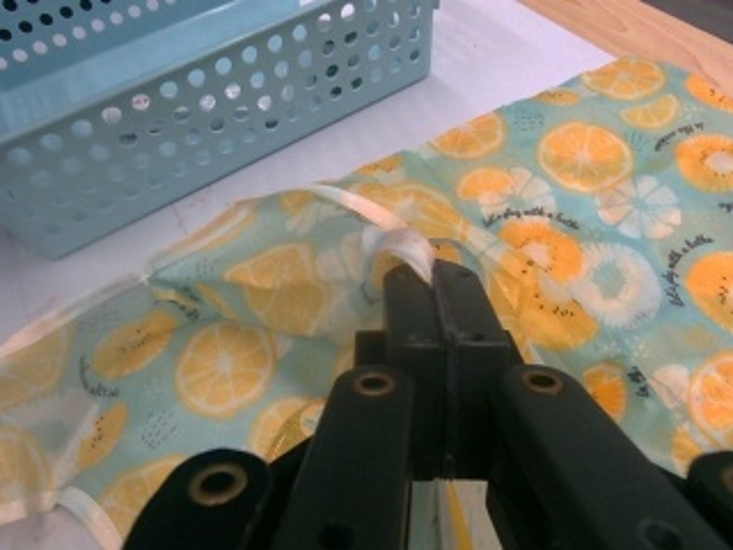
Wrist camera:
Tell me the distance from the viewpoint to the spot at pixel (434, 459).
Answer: 8.2 cm
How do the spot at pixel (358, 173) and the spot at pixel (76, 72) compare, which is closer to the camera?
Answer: the spot at pixel (358, 173)
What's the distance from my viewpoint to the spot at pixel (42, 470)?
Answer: 21.3 cm
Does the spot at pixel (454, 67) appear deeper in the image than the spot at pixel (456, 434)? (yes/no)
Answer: yes
